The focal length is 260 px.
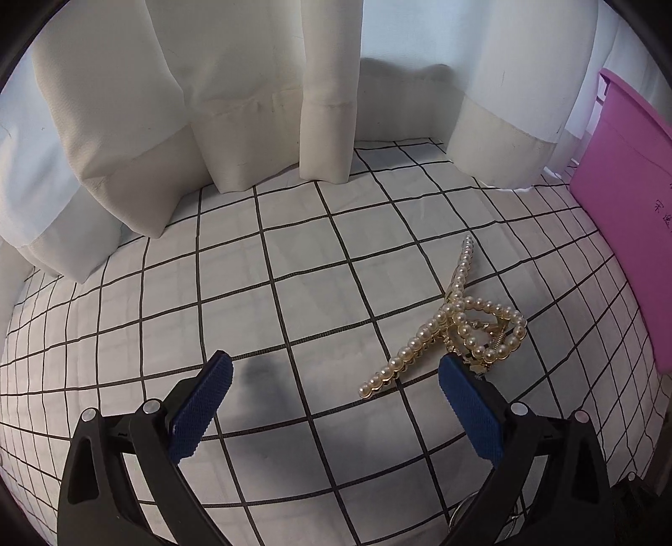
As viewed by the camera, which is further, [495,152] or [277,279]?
[495,152]

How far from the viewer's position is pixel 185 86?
0.349 ft

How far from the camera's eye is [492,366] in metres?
0.123

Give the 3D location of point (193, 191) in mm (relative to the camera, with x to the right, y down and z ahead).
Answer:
(-124, -78, 192)

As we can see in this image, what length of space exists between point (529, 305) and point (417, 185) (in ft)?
0.423

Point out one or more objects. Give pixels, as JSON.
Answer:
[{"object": "pink plastic bin", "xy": [630, 202]}]

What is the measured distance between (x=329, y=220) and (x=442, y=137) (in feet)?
0.595

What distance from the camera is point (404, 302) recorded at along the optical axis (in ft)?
0.473

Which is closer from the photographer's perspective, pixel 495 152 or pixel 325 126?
pixel 325 126

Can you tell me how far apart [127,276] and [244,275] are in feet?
0.332

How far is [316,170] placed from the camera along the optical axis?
180mm

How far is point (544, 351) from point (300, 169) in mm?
223

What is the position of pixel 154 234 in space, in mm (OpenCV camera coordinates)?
(-143, -36, 165)

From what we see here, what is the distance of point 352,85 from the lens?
0.402 ft

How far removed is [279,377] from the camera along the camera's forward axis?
0.122 m

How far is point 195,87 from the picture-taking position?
108 mm

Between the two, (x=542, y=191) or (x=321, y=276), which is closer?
(x=321, y=276)

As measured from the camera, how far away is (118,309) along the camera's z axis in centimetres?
13.6
